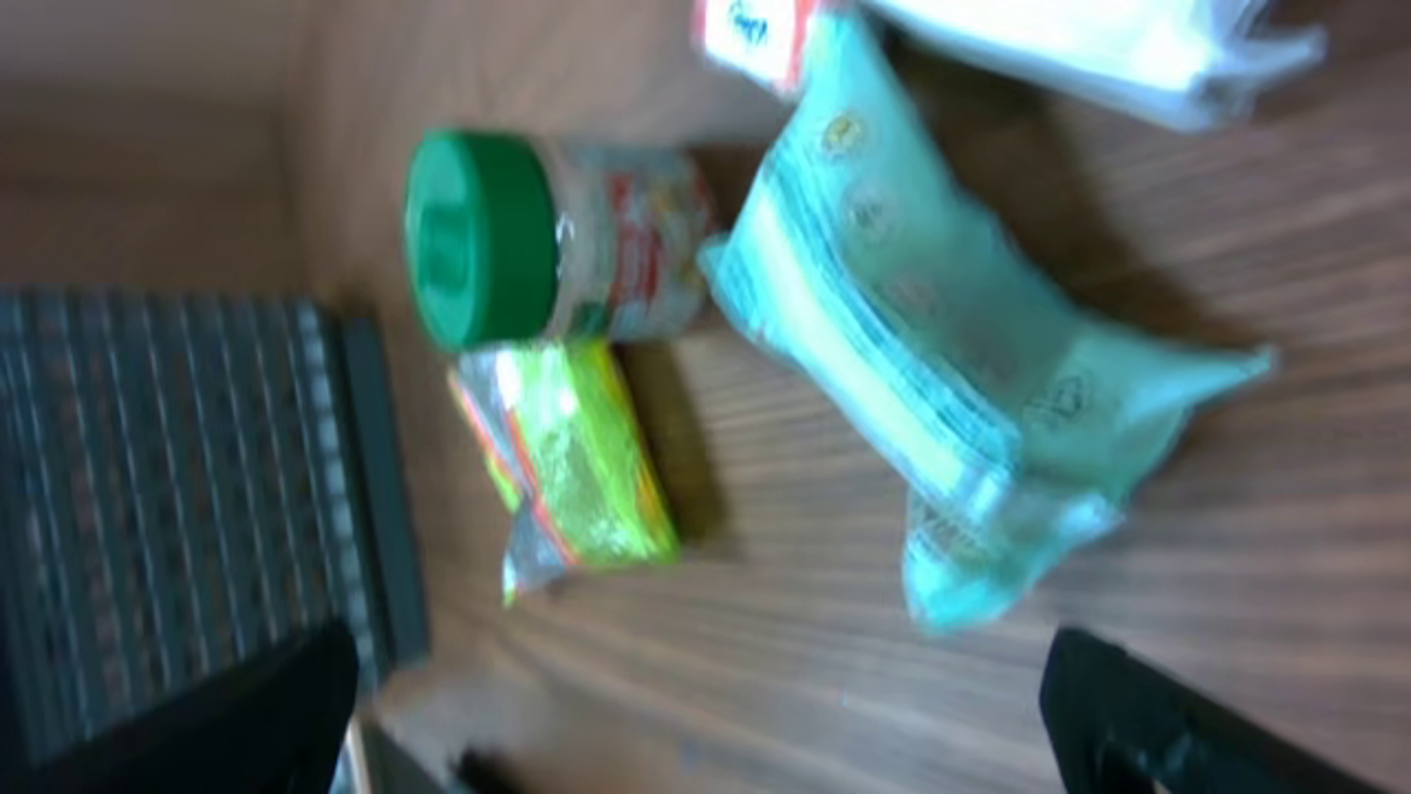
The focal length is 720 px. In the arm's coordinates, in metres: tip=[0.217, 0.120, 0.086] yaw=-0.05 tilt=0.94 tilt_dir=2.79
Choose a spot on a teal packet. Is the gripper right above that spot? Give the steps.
Teal packet: pixel (1021, 404)
Spot straight below the gripper: (980, 543)
Gap right in the image ~ 0.007 m
Gap up in the image ~ 0.028 m
Image right, in the arm's axes = (cos(yaw), sin(yaw)) = (cos(-0.05), sin(-0.05)) = (0.999, -0.050)
Image up, in the arm's axes = (-sin(yaw), cos(yaw)) = (0.050, 0.999)
Move = gap right * image right + gap up * image up = 0.007 * (0.999, -0.050) + 0.028 * (0.050, 0.999) = (0.008, 0.028) m
Goal = tip + move = (0.217, 0.120) + (0.008, 0.028) = (0.225, 0.148) m
Distance to move = sqrt(0.008**2 + 0.028**2) = 0.029 m
Lined up (within 0.02 m)? 0.029 >= 0.02, so no
